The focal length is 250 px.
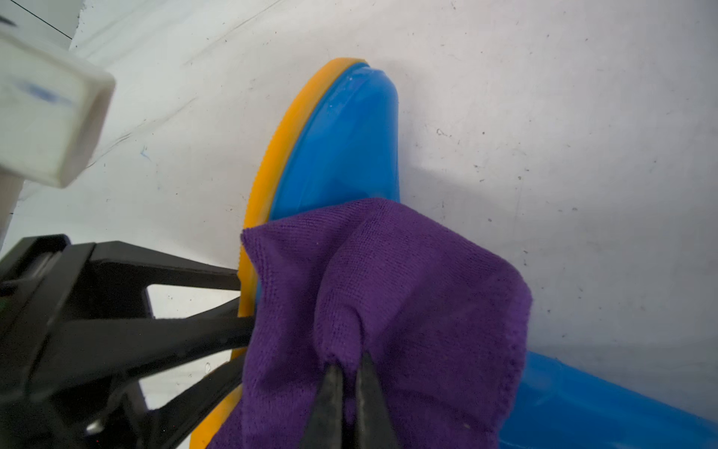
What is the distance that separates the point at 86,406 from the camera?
73 millimetres

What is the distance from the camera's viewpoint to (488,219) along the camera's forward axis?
15.4cm

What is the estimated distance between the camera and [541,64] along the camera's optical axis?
157 mm

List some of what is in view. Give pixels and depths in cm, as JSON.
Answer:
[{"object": "cloth", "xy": [387, 296], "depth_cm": 10.0}]

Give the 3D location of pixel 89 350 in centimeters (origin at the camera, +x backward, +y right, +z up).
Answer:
(-7.4, -7.7, -3.5)

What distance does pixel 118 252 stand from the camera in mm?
114

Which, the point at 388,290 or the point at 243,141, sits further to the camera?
the point at 243,141

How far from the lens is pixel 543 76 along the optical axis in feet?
0.512

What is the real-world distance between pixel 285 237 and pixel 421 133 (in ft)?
0.395

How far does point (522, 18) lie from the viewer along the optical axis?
0.543 ft

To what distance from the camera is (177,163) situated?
258 mm

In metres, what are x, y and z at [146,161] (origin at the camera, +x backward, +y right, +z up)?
(-0.276, -0.225, 0.064)

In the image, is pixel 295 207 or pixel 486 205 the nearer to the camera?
pixel 295 207

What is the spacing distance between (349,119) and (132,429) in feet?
0.472

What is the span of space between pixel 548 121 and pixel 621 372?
130 millimetres

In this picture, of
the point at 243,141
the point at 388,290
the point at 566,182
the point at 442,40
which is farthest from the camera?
the point at 243,141

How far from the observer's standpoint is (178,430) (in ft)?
0.330

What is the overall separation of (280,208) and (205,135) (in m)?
0.192
